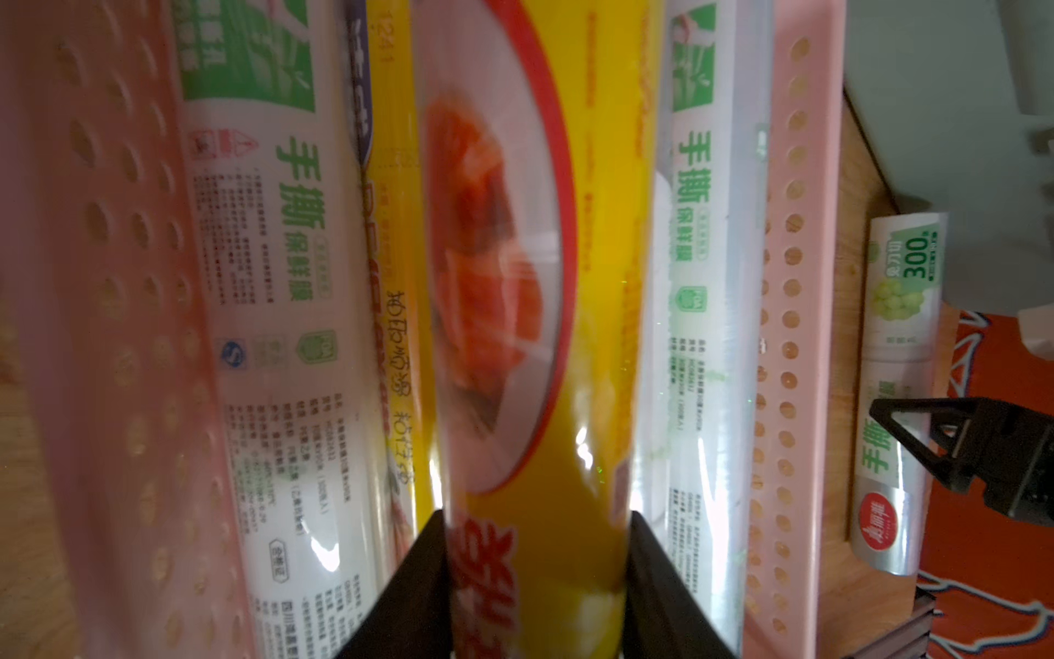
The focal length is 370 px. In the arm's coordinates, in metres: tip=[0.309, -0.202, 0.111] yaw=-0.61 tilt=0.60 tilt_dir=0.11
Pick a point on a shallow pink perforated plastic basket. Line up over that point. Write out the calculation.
Shallow pink perforated plastic basket: at (96, 252)
Going straight down, the gripper lands at: (531, 528)
Error right in the image ≈ -0.089 m
Error up in the image ≈ 0.066 m
Image right, in the arm's axes = (cos(yaw), sin(yaw)) = (cos(-0.61), sin(-0.61)) = (0.820, -0.573)
Image up, in the arm's axes = (-sin(yaw), cos(yaw)) = (0.573, 0.820)
Move = error right * image right + error up * image up = -0.089 * (0.820, -0.573) + 0.066 * (0.573, 0.820) = (-0.035, 0.105) m
Goal = tip + move = (0.309, -0.202) + (-0.035, 0.105) = (0.274, -0.097) m
Distance to move = sqrt((-0.035)^2 + 0.105^2) = 0.111 m
Already lined up (within 0.02 m)? 0.111 >= 0.02, so no
